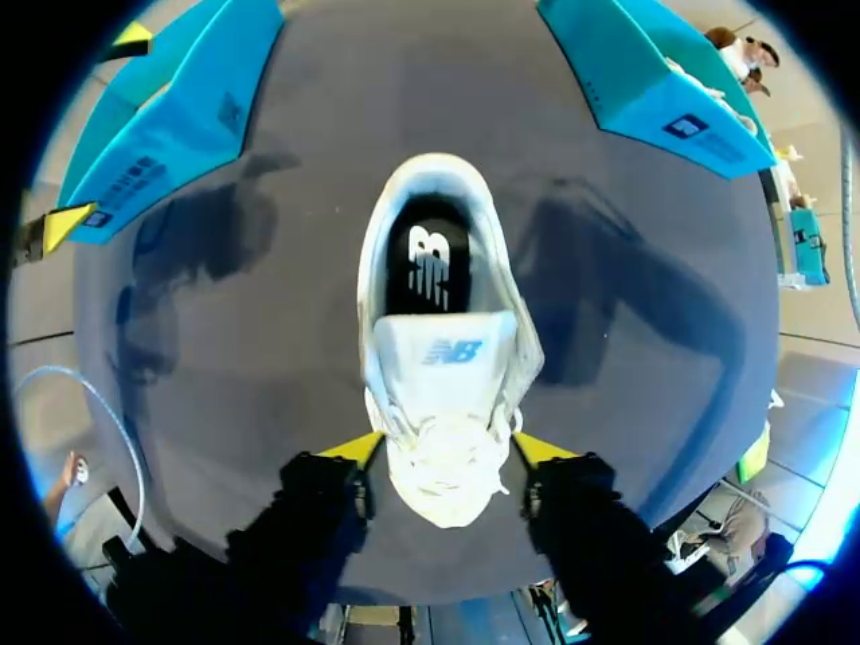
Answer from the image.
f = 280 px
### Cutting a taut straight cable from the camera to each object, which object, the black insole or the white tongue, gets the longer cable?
the black insole

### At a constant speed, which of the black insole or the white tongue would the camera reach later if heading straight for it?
the black insole

